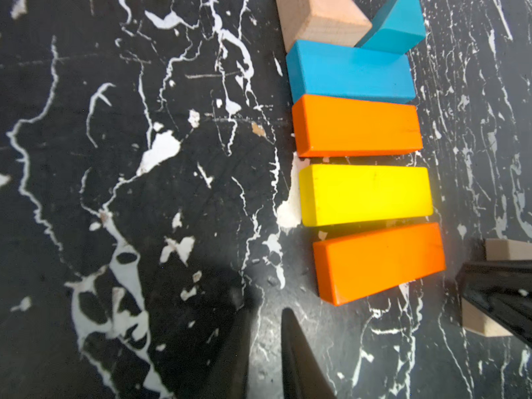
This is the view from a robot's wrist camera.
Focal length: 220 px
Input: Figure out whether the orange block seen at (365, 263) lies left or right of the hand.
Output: right
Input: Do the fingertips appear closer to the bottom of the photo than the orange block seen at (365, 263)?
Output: yes
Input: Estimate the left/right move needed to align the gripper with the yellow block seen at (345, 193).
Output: 4.1 cm right
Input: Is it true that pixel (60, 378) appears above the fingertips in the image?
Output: no
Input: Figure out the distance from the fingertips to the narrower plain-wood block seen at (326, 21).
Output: 13.8 cm
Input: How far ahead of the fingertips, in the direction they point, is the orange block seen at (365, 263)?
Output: 2.6 cm
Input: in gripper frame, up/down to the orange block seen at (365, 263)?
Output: 0.5 cm up
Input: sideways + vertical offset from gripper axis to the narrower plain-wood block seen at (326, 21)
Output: 3.0 cm right / 11.0 cm up
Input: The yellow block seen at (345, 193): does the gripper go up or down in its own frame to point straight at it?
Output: up
